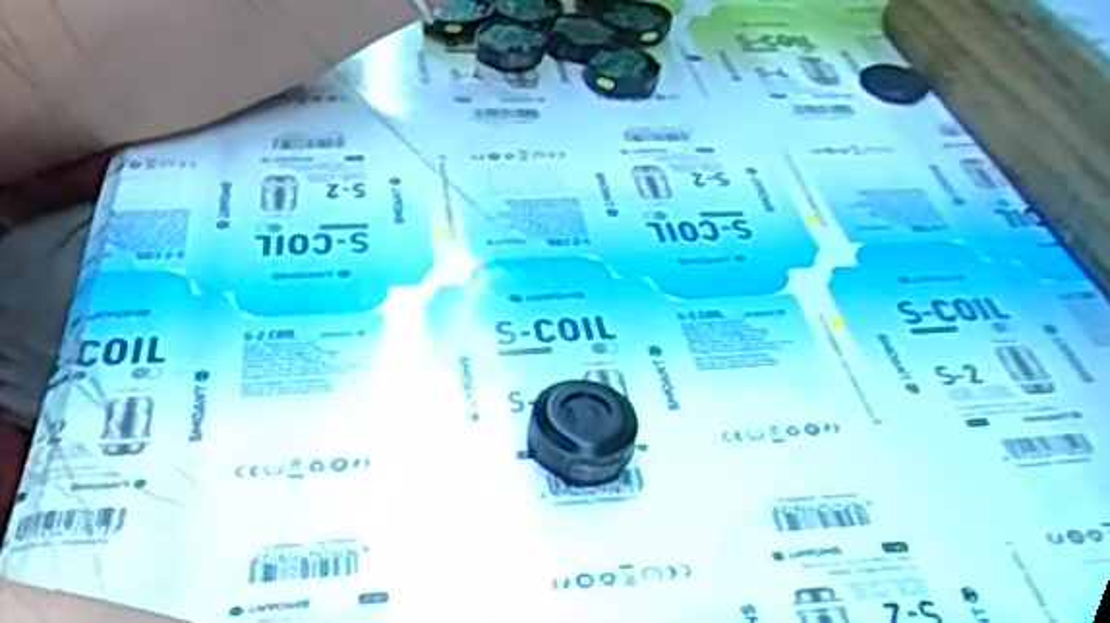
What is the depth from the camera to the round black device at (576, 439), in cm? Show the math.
Edge pixels: (526, 433), (637, 433)
True size across the line of sight: about 3.1 cm
Apparent size = 637 - 526 = 111 px
Focal length: about 1090 px
Depth = focal length * true size / apparent size = 1090 * 3.1 / 111 = 30.4 cm
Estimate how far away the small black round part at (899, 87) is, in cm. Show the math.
Edge pixels: (858, 77), (930, 91)
True size across the line of sight: about 3.2 cm
Apparent size = sqrt((930 - 858)^2 + (91 - 77)^2) = 73 px
Depth = focal length * true size / apparent size = 1090 * 3.2 / 73 = 47.8 cm
